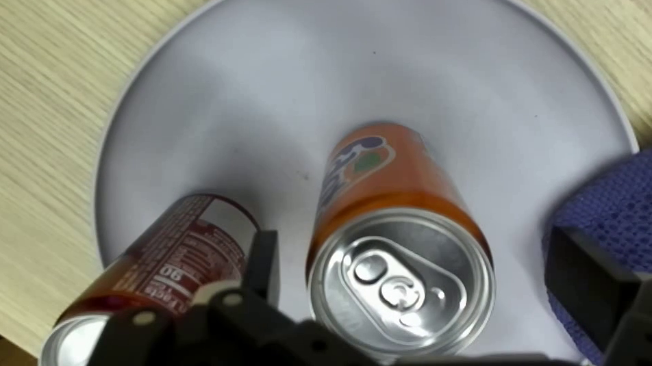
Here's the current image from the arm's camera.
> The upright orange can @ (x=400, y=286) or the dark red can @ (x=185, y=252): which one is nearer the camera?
The upright orange can.
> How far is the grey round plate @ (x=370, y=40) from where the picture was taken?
Around 22.1cm.
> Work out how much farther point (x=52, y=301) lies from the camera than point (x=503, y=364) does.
Around 19.8cm.
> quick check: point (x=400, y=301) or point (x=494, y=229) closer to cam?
Point (x=400, y=301).
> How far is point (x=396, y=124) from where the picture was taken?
Around 22.9cm.
